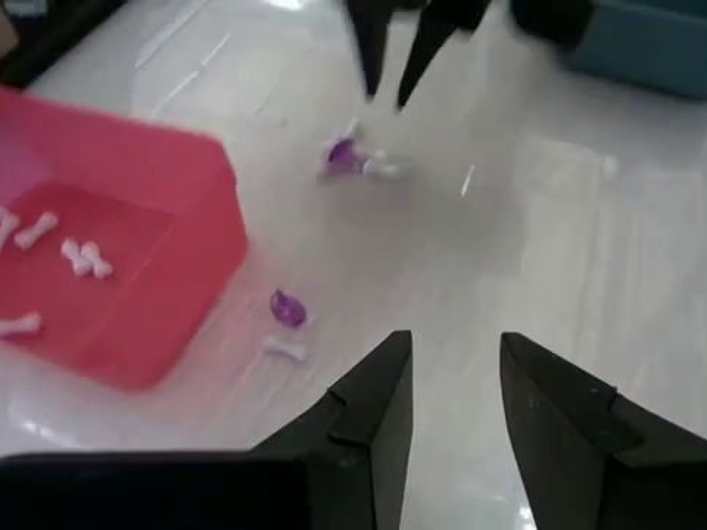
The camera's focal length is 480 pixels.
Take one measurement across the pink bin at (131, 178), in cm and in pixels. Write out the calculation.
True size ~ 13.1 cm
Edge pixels: (49, 359), (106, 117)
Size in the image = sqrt((106 - 49)**2 + (359 - 117)**2) = 249 px
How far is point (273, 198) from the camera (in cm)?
30.5
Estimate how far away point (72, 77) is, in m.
0.381
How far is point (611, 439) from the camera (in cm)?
6.1
